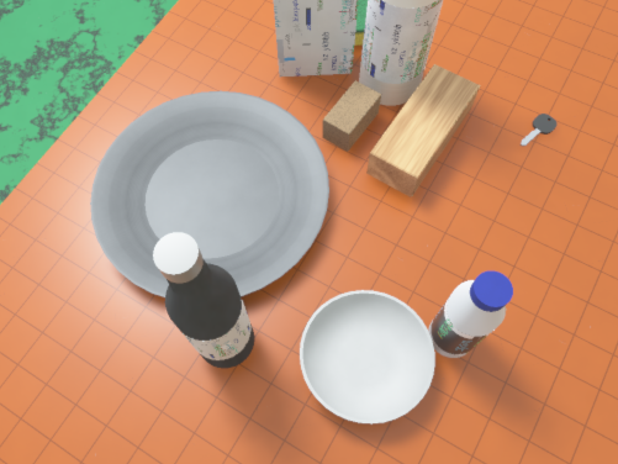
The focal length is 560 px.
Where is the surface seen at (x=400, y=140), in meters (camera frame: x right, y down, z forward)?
(0.099, -0.100, 0.620)

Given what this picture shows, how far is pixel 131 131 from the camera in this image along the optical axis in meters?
0.656

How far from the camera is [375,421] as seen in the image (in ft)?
1.667

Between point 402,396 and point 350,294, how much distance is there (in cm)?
11.0

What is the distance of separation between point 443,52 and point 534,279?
12.37 inches

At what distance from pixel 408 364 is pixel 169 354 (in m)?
0.243

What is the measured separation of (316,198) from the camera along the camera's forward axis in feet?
2.032

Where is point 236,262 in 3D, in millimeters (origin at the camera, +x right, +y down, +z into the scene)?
(-79, 33, 600)

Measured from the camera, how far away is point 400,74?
0.644m

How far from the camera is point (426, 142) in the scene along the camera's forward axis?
0.618 meters

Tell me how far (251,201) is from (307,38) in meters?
0.202

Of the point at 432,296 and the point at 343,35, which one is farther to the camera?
the point at 343,35

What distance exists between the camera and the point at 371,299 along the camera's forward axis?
0.565 metres

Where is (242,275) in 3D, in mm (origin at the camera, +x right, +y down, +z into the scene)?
(-71, 46, 585)

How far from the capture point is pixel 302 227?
1.990 feet

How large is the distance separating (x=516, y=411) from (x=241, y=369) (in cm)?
27.0

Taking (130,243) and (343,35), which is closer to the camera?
(130,243)

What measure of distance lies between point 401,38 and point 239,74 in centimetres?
22.1

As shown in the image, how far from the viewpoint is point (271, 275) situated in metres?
0.578

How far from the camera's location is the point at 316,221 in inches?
23.79
